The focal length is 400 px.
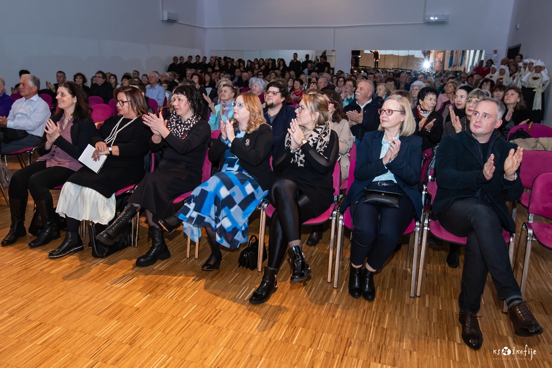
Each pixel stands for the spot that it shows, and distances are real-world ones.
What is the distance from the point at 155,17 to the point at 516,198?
13.9 metres

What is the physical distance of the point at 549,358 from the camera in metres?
2.13

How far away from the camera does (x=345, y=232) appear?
383cm

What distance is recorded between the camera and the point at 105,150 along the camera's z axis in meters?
3.22

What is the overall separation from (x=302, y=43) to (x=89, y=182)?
13.1 meters

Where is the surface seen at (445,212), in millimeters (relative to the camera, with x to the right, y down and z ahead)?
(1113, 189, 2627)

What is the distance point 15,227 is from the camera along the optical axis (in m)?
3.45

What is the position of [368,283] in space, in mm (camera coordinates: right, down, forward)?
(629, 679, 2721)

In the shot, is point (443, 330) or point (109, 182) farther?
point (109, 182)

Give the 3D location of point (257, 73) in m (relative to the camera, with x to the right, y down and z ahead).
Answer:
(-0.48, -2.94, 10.63)

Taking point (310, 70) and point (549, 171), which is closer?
point (549, 171)

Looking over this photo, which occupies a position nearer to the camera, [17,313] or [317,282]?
[17,313]

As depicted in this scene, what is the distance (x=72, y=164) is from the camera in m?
3.50

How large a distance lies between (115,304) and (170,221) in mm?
696

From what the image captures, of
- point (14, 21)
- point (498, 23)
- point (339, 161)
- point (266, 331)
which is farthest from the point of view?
point (498, 23)

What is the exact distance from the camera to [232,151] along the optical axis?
2.91m

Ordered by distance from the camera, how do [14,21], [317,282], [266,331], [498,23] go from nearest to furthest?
1. [266,331]
2. [317,282]
3. [14,21]
4. [498,23]

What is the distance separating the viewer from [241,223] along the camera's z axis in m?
2.94

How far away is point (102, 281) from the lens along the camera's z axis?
9.38 feet

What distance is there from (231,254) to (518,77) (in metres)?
7.92

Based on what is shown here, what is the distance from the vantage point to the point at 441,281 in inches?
116

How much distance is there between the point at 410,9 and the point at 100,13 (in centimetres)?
980

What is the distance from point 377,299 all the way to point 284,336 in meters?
0.77
